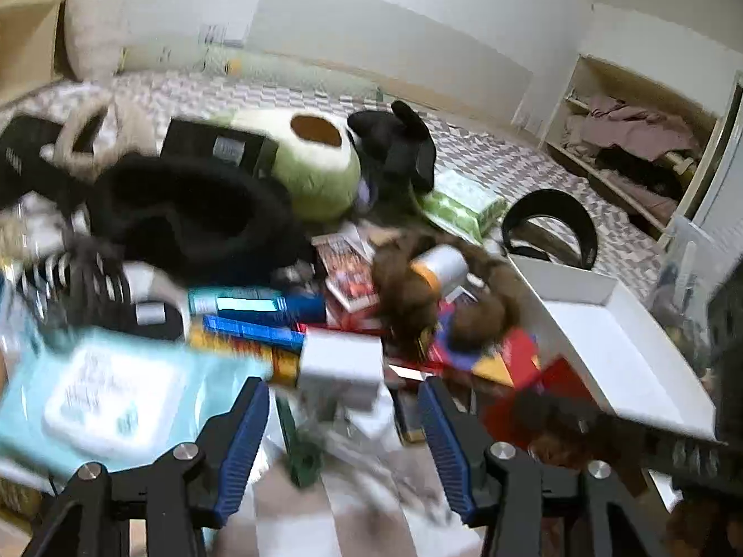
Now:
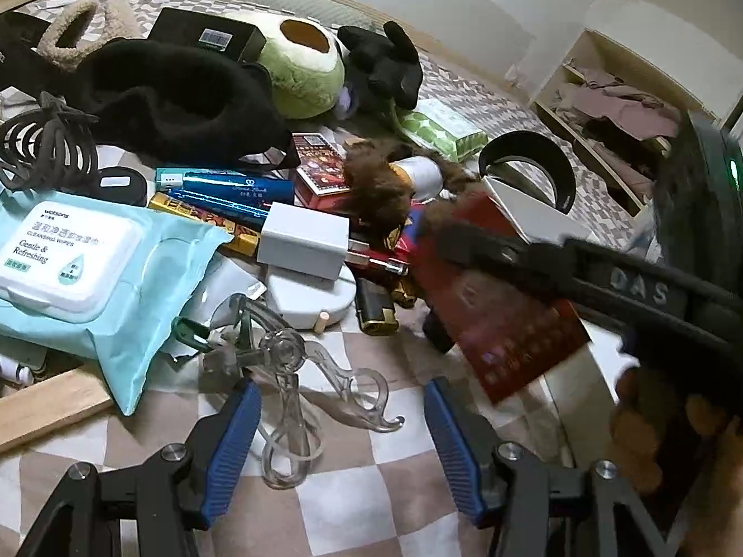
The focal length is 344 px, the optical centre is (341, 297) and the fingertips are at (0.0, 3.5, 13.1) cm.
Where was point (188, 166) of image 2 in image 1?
[219, 285]
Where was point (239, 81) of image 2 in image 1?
[257, 198]
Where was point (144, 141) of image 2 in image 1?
[172, 264]
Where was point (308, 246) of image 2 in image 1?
[345, 381]
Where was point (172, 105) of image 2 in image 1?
[194, 223]
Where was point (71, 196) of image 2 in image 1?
[110, 333]
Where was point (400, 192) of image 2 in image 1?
[428, 302]
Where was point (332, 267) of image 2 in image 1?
[369, 394]
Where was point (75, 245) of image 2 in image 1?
[124, 393]
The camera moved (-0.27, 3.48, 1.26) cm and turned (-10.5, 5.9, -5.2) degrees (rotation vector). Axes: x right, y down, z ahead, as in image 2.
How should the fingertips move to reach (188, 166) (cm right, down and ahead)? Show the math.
Match in image 1: (219, 285)
Lens distortion: too large to triangulate
Estimated depth ~ 22.6 cm
Right of the camera ~ -11.4 cm
Down from the camera ~ -9.8 cm
From the fingertips = (right, down, depth) - fingertips = (-11.4, -9.8, 22.6) - (0.0, 3.5, 13.1) = (-11.4, -13.3, 9.5) cm
Would the fingertips close on that exact spot? no
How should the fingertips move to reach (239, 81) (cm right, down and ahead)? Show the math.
Match in image 1: (257, 198)
Lens distortion: too large to triangulate
Estimated depth ~ 20.5 cm
Right of the camera ~ -7.4 cm
Down from the camera ~ -15.7 cm
From the fingertips = (right, down, depth) - fingertips = (-7.4, -15.7, 20.5) - (0.0, 3.5, 13.1) = (-7.4, -19.2, 7.4) cm
Would the fingertips close on that exact spot? no
